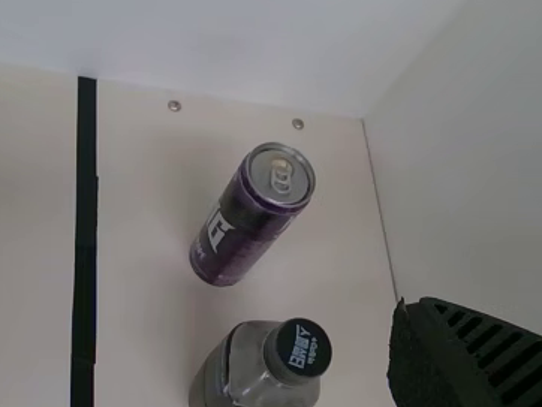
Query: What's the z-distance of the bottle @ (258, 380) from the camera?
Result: about 378 mm
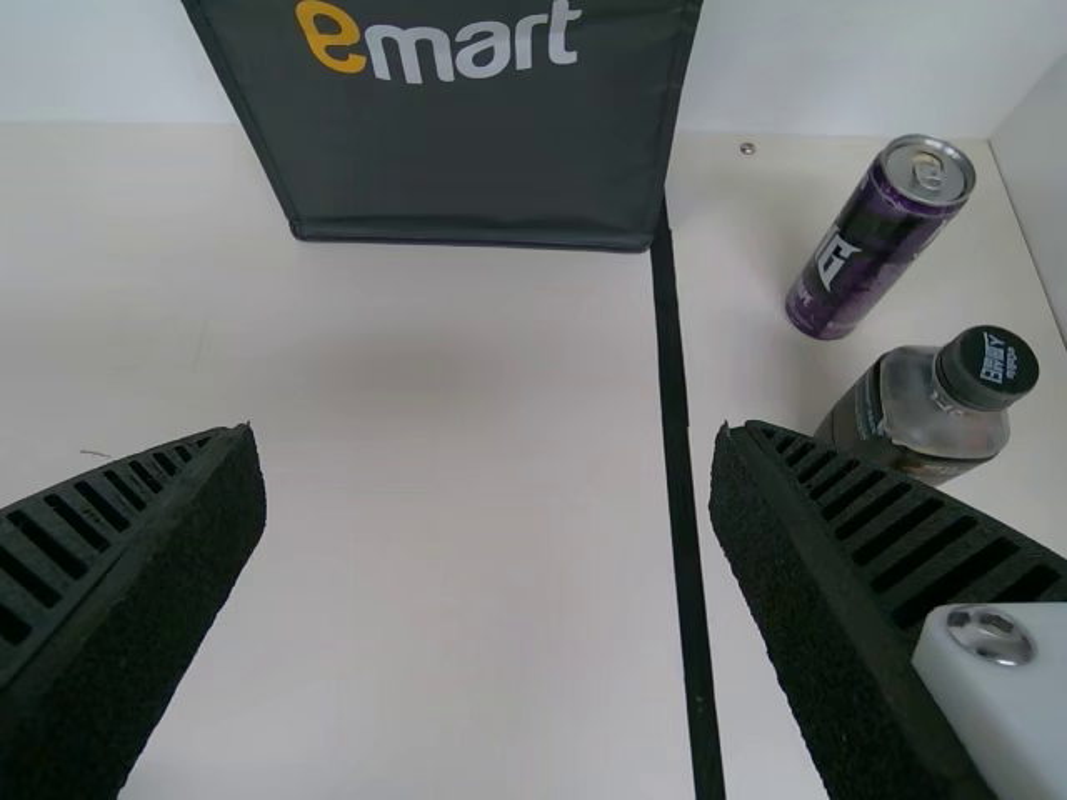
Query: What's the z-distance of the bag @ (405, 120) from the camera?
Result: about 405 mm
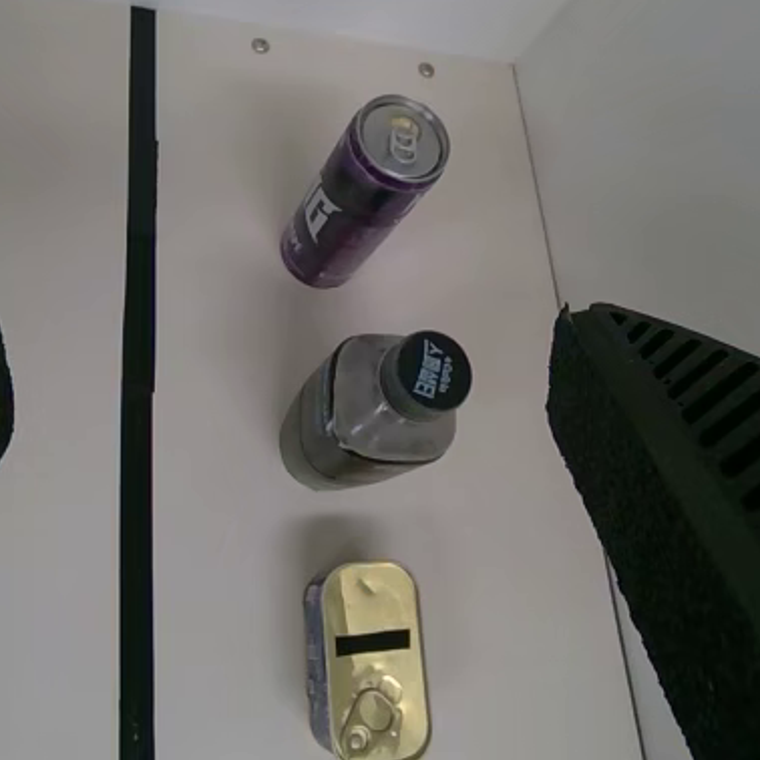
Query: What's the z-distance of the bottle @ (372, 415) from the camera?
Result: about 378 mm
